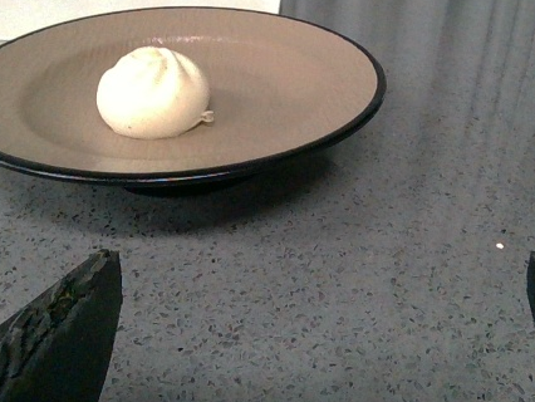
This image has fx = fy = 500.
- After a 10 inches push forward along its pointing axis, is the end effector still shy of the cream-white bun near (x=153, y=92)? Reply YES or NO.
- NO.
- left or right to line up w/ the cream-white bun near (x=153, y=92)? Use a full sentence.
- The lateral correction needed for the cream-white bun near (x=153, y=92) is to the left.
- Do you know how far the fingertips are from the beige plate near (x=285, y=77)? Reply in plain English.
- Straight-line range from the fingertips to the beige plate near (x=285, y=77): 8.7 inches.
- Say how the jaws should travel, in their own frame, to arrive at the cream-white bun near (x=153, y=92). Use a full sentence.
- Move 2.5 inches to the left, 0.9 inches down and 5.6 inches forward.
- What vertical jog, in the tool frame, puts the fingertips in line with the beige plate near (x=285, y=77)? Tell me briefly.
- Go 1.8 inches down.
